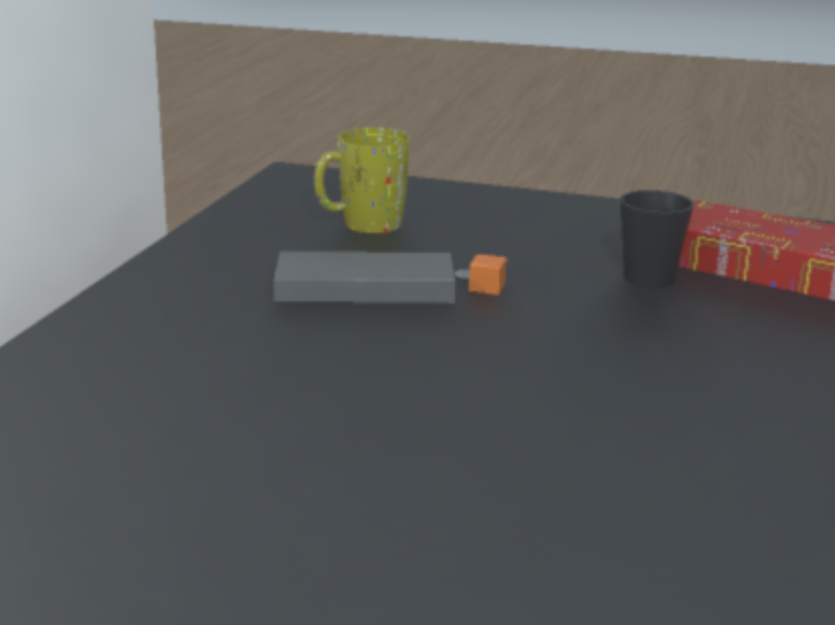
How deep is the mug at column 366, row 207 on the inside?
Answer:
About 9.7cm.
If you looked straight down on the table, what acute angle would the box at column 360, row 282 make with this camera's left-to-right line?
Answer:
About 2 degrees.
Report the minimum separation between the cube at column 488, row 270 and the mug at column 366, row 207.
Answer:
About 15.8cm.
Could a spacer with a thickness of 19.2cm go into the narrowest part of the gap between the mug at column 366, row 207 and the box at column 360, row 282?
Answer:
No.
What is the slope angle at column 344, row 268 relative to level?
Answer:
About 0 degrees.
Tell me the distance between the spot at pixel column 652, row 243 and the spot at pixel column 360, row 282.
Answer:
About 27.8cm.
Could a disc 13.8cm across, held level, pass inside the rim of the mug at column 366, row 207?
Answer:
No.
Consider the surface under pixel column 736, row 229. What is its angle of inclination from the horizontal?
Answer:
About 2 degrees.
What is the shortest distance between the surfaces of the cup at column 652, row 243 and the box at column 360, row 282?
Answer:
About 16.7cm.
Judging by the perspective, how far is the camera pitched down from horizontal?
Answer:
About 24 degrees.
